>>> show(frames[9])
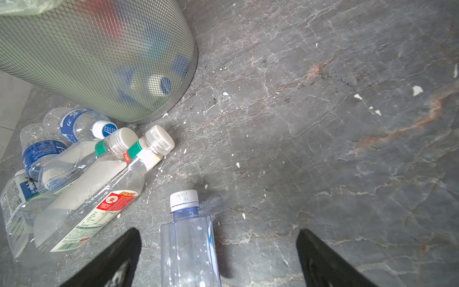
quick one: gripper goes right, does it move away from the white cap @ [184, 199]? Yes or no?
Yes
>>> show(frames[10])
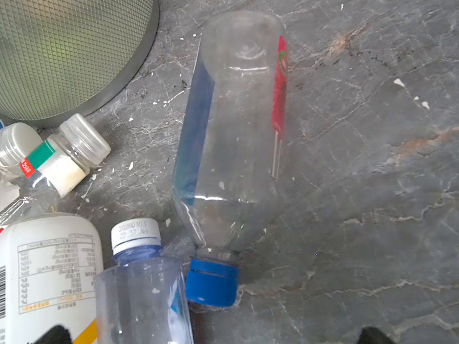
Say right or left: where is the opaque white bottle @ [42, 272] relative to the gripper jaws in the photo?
Left
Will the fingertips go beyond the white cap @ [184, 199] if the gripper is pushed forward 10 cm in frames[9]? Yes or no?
Yes
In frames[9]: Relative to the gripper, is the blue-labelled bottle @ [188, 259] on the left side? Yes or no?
Yes
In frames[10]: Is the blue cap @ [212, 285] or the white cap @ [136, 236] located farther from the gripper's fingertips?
The white cap
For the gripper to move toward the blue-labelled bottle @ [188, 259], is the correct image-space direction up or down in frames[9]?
Down
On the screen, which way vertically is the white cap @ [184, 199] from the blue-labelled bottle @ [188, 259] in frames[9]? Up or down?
Up
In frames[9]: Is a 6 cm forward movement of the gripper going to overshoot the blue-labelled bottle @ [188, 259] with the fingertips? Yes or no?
Yes
